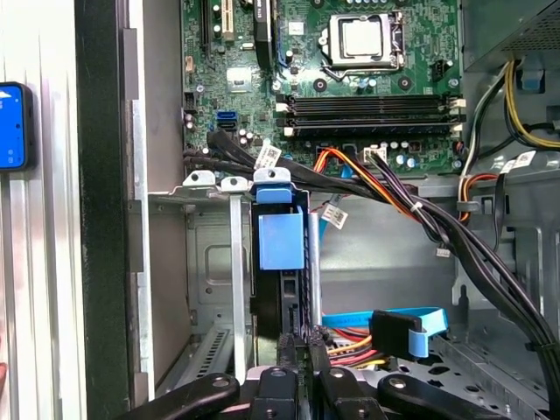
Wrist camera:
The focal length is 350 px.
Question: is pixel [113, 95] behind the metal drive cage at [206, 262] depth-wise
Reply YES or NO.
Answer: NO

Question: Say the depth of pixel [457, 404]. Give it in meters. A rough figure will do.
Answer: 0.09

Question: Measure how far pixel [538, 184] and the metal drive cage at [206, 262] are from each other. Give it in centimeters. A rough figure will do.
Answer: 26

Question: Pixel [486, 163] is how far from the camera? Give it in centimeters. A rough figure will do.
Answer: 31

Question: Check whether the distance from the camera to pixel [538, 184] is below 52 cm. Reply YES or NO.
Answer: YES

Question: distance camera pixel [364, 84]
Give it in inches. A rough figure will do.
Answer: 12

